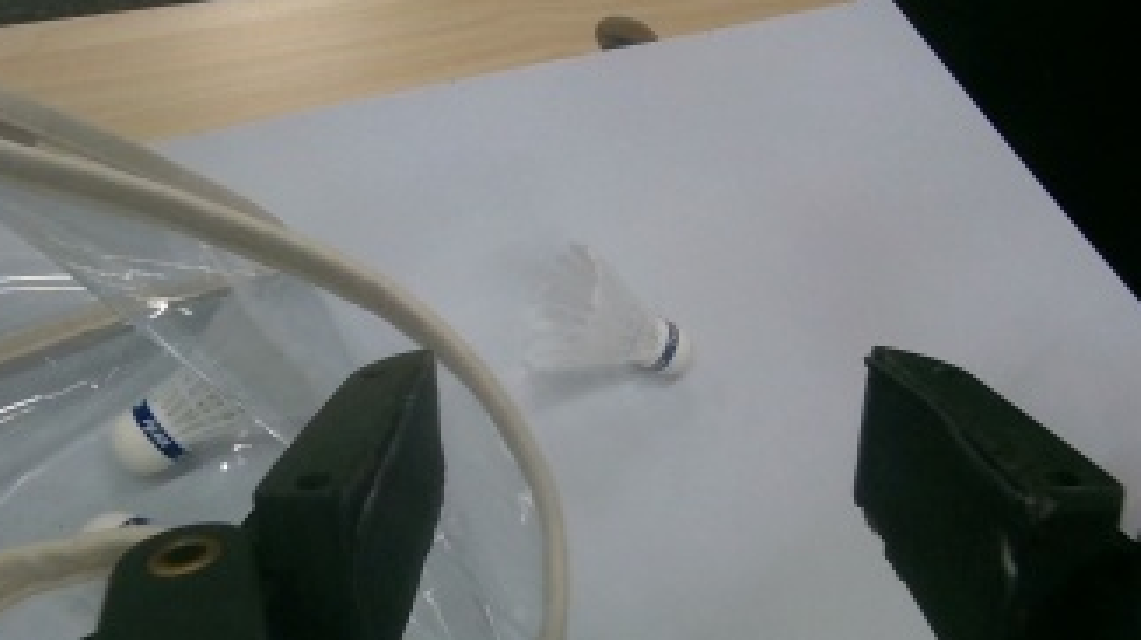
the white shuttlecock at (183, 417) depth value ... 11 inches
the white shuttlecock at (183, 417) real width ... 1 inch
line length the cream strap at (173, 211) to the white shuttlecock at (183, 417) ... 6 inches
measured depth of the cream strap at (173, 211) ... 6 inches
